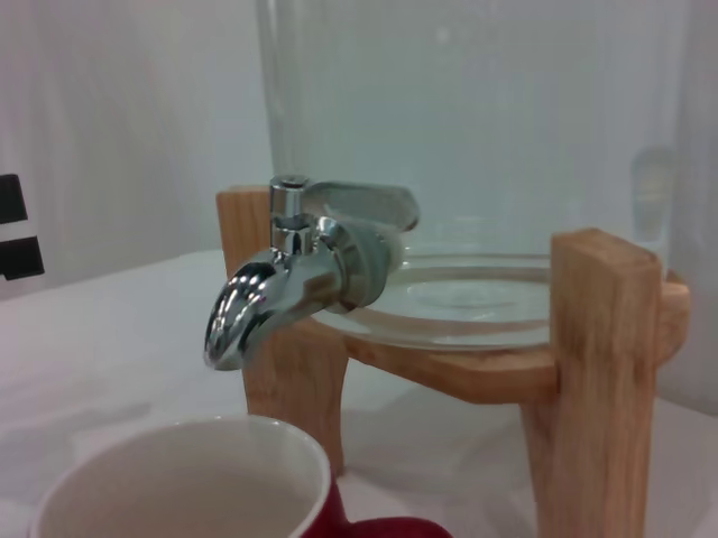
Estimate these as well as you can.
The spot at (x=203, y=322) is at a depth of 54.6 cm.
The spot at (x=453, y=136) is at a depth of 20.6 cm.
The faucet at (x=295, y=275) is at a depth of 20.6 cm.
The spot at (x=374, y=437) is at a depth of 36.9 cm.
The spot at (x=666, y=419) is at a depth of 37.0 cm.
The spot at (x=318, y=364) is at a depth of 31.3 cm.
